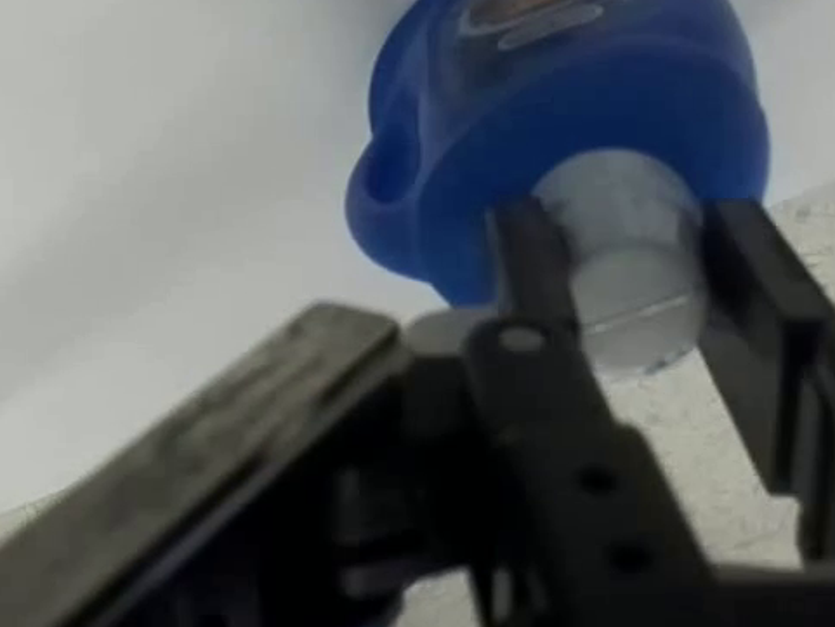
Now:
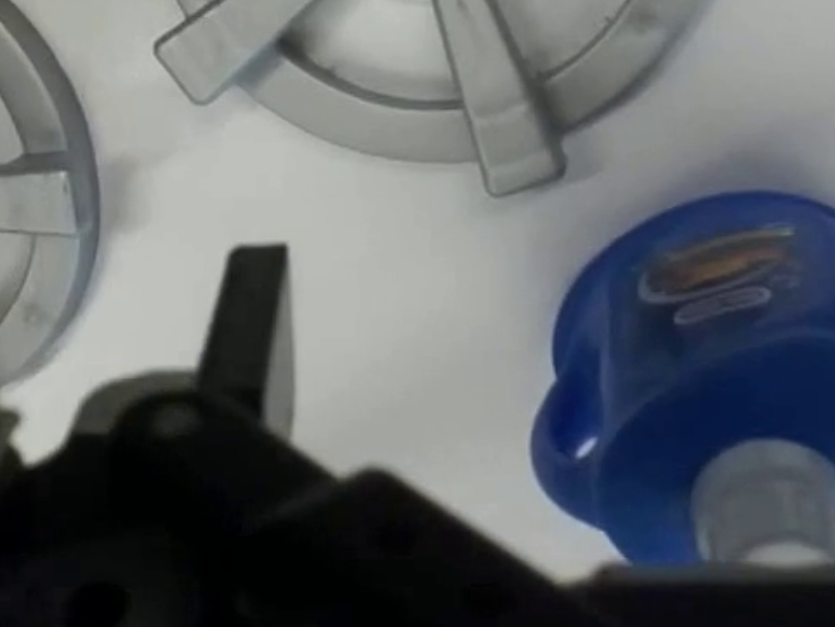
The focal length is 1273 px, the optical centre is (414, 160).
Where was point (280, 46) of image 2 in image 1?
out of view
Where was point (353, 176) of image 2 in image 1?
out of view
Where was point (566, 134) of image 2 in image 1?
out of view
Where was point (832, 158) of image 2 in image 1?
out of view
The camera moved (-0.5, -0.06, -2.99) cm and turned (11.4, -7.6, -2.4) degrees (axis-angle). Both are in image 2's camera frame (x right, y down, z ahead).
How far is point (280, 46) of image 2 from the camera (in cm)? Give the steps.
Match in image 1: out of view, so can't triangulate
Depth ≈ 29.9 cm
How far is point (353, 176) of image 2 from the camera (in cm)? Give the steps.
Match in image 1: out of view, so can't triangulate
Depth ≈ 31.0 cm
